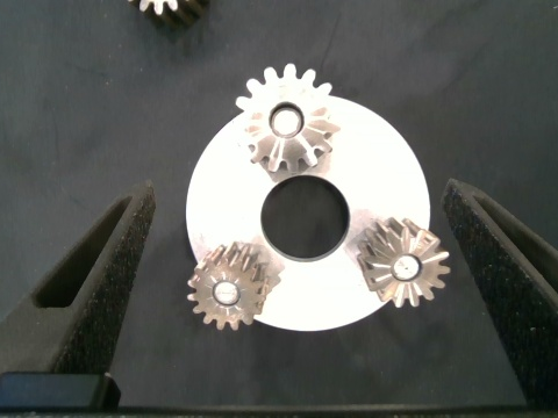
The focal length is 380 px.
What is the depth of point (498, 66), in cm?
19.7
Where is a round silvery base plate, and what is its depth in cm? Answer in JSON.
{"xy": [320, 300], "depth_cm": 21.9}
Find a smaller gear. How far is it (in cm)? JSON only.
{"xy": [229, 282], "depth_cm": 19.4}
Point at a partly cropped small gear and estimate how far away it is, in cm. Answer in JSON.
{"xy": [402, 253], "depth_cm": 18.2}
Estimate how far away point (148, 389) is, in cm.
25.2
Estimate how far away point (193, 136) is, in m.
0.217
